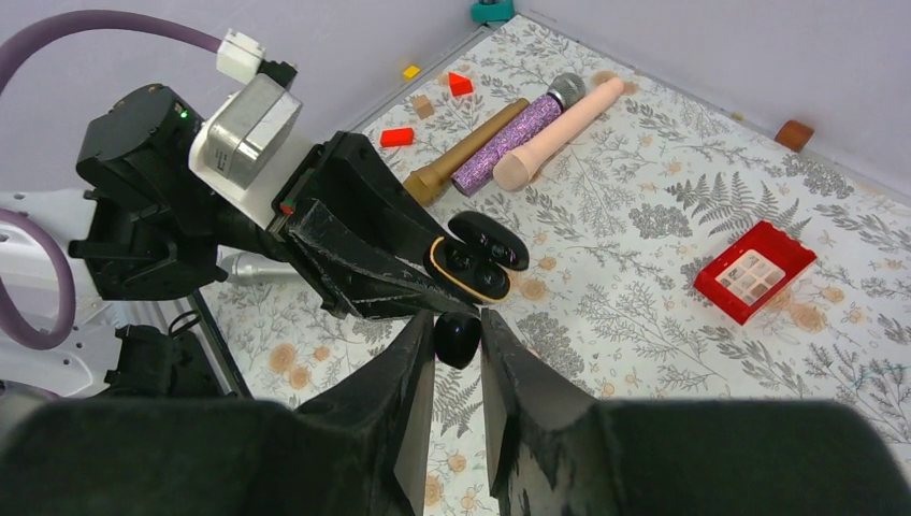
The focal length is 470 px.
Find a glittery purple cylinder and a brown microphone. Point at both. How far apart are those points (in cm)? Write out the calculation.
Glittery purple cylinder: at (473, 176), depth ≈ 63.0 cm
Brown microphone: at (425, 183), depth ≈ 62.9 cm
Offset across the image ≈ 6.4 cm
Depth offset = 63.0 - 62.9 = 0.1 cm
Total distance = √(offset across the image² + depth offset²) = √(6.4² + 0.1²) = 6.4 cm
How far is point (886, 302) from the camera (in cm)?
46.1
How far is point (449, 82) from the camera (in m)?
0.78
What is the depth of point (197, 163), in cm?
21.5
